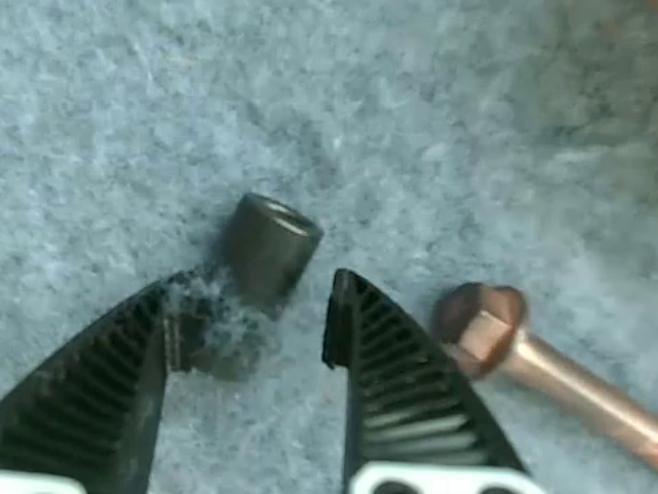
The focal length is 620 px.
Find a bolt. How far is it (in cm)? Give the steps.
Location: (481, 320)
Endpoints: (448, 294), (626, 449)
Apparent size = sqrt((626 - 448)**2 + (449 - 294)**2) = 236 px
True size ~ 4.7 cm
Distance = focal length * true size / apparent size = 620 * 4.7 / 236 = 12.3 cm
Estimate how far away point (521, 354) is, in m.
0.120
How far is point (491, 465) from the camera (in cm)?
7.9
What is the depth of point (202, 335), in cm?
10.8
